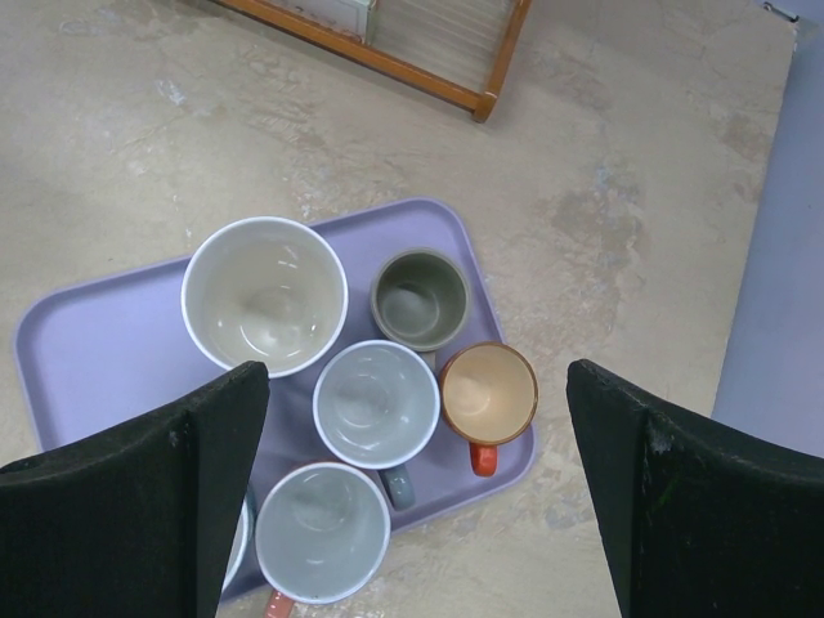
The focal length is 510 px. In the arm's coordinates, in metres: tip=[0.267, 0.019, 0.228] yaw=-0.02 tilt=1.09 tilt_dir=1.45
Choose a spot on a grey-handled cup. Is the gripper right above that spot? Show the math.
Grey-handled cup: at (377, 402)
Going straight down, the gripper lands at: (362, 394)
Gap right in the picture ~ 0.011 m
Gap up in the picture ~ -0.005 m
Picture right, in the arm's axes = (cos(yaw), sin(yaw)) = (cos(-0.02), sin(-0.02)) = (1.000, -0.020)
Picture up, in the arm's axes = (-sin(yaw), cos(yaw)) = (0.020, 1.000)
Move = gap right * picture right + gap up * picture up = 0.011 * (1.000, -0.020) + (-0.005) * (0.020, 1.000) = (0.011, -0.005) m
Goal = tip + move = (0.267, 0.019) + (0.011, -0.005) = (0.278, 0.014) m
Length of the move = sqrt(0.011**2 + (-0.005)**2) = 0.012 m
Lined up (within 0.02 m)? 0.012 < 0.02, so yes
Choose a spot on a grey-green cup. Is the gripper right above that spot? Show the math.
Grey-green cup: at (417, 299)
Going straight down, the gripper lands at: (362, 394)
Gap right in the picture ~ 0.040 m
Gap up in the picture ~ 0.069 m
Picture right, in the arm's axes = (cos(yaw), sin(yaw)) = (cos(-0.02), sin(-0.02)) = (1.000, -0.020)
Picture up, in the arm's axes = (-sin(yaw), cos(yaw)) = (0.020, 1.000)
Move = gap right * picture right + gap up * picture up = 0.040 * (1.000, -0.020) + 0.069 * (0.020, 1.000) = (0.041, 0.068) m
Goal = tip + move = (0.267, 0.019) + (0.041, 0.068) = (0.308, 0.087) m
Length of the move = sqrt(0.041**2 + 0.068**2) = 0.079 m
Lined up (within 0.02 m)? 0.079 >= 0.02, so no
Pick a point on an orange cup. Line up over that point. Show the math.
Orange cup: at (489, 393)
Going straight down, the gripper lands at: (362, 394)
Gap right in the picture ~ 0.092 m
Gap up in the picture ~ 0.002 m
Picture right, in the arm's axes = (cos(yaw), sin(yaw)) = (cos(-0.02), sin(-0.02)) = (1.000, -0.020)
Picture up, in the arm's axes = (-sin(yaw), cos(yaw)) = (0.020, 1.000)
Move = gap right * picture right + gap up * picture up = 0.092 * (1.000, -0.020) + 0.002 * (0.020, 1.000) = (0.092, 0.000) m
Goal = tip + move = (0.267, 0.019) + (0.092, 0.000) = (0.359, 0.019) m
Length of the move = sqrt(0.092**2 + 0.000**2) = 0.092 m
Lined up to begin with (within 0.02 m)? 0.092 >= 0.02, so no
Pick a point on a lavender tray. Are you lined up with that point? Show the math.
Lavender tray: at (104, 346)
Going straight down, the gripper lands at: (362, 394)
Gap right in the picture ~ -0.169 m
Gap up in the picture ~ 0.031 m
Picture right, in the arm's axes = (cos(yaw), sin(yaw)) = (cos(-0.02), sin(-0.02)) = (1.000, -0.020)
Picture up, in the arm's axes = (-sin(yaw), cos(yaw)) = (0.020, 1.000)
Move = gap right * picture right + gap up * picture up = -0.169 * (1.000, -0.020) + 0.031 * (0.020, 1.000) = (-0.168, 0.034) m
Goal = tip + move = (0.267, 0.019) + (-0.168, 0.034) = (0.099, 0.053) m
Length of the move = sqrt((-0.168)**2 + 0.034**2) = 0.171 m
Lined up (within 0.02 m)? 0.171 >= 0.02, so no
